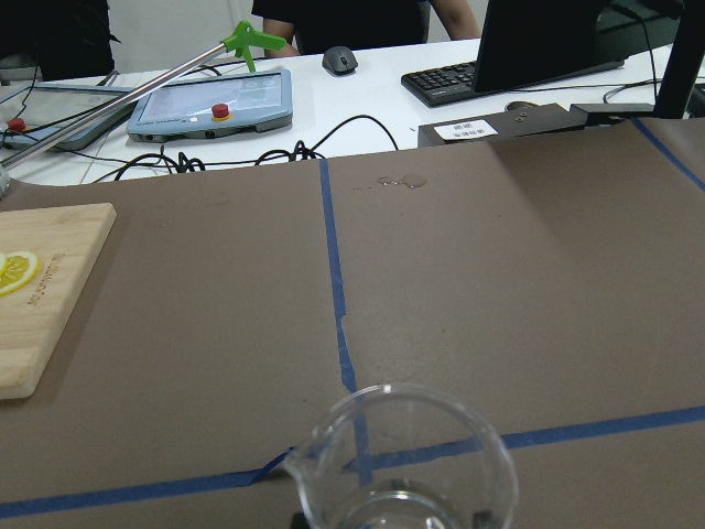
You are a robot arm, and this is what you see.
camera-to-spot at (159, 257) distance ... 50 cm.
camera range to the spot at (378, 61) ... 116 cm.
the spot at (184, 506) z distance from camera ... 31 cm.
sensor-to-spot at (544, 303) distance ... 43 cm.
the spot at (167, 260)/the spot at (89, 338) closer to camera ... The spot at (89, 338).
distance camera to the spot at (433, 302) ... 43 cm.
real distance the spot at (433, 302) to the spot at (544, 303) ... 9 cm.
